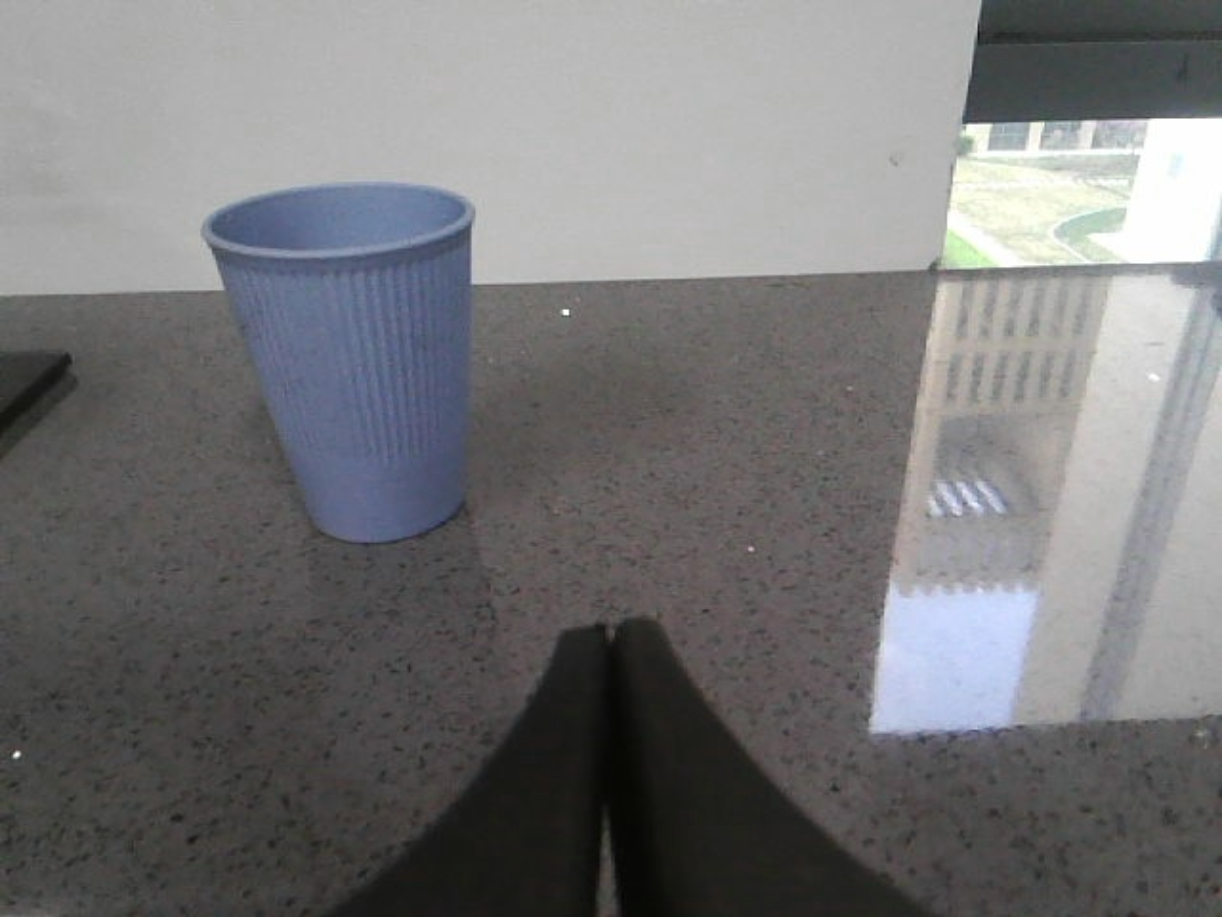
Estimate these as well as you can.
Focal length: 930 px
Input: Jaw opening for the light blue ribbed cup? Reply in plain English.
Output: Best guess: 6.5 cm.
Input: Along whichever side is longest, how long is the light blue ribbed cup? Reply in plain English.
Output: 12.1 cm or so.
